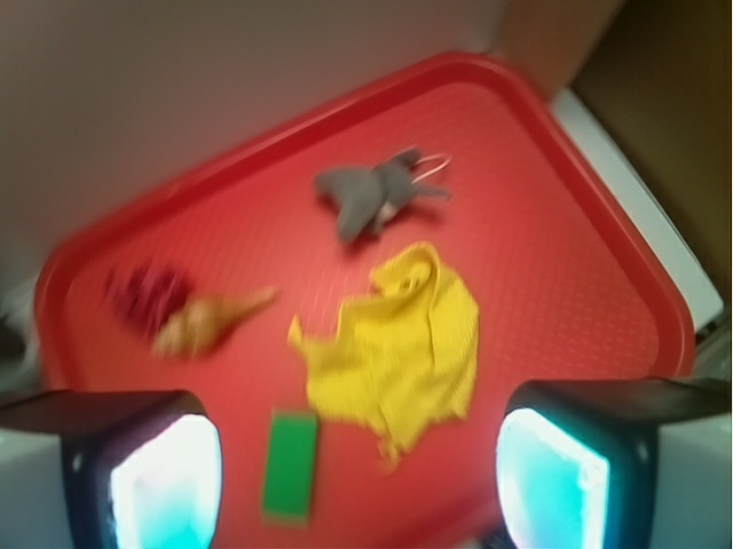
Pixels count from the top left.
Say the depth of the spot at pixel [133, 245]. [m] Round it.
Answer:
Around 0.29m.
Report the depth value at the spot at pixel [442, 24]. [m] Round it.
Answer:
Around 0.27m.
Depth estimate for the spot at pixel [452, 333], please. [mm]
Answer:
Around 243mm.
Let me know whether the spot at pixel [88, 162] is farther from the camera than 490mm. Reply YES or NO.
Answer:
NO.
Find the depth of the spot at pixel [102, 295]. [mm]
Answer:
Around 278mm.
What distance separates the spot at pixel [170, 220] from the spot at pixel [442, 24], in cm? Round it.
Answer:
Around 25cm.
